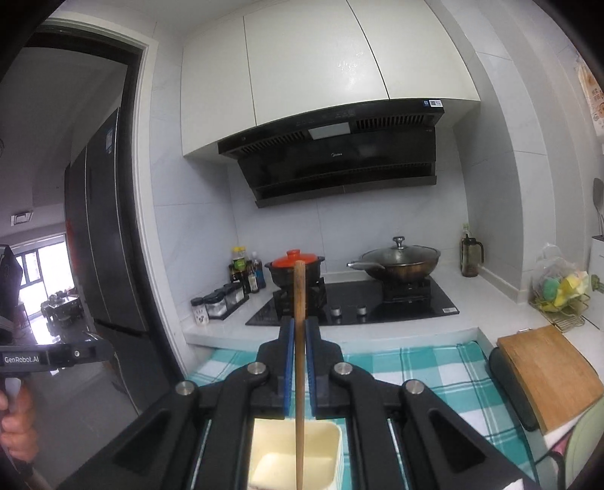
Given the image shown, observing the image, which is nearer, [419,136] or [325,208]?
[419,136]

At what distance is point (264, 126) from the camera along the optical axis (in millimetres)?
769

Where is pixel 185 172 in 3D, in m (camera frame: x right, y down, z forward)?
(-0.510, -0.400, 0.909)

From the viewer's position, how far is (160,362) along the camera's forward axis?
2.765 feet

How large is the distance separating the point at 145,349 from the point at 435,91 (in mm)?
1617

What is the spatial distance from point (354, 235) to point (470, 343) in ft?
2.528

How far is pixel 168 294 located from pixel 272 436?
0.673 metres

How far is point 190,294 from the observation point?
898 millimetres

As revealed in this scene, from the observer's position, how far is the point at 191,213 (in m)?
0.951

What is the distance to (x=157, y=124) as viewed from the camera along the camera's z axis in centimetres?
71.7

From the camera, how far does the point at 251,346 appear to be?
2.402 ft

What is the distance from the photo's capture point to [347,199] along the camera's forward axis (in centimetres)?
111.1

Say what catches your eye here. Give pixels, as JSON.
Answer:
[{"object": "wooden chopstick", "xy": [300, 302]}]

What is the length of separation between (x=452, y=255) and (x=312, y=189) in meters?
0.795

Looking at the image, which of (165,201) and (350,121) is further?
(165,201)

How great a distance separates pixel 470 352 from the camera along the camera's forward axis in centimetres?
47.9

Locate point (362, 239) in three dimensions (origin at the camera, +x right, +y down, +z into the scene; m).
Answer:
(0.325, -0.105, 1.140)

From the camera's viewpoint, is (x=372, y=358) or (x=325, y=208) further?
(x=325, y=208)
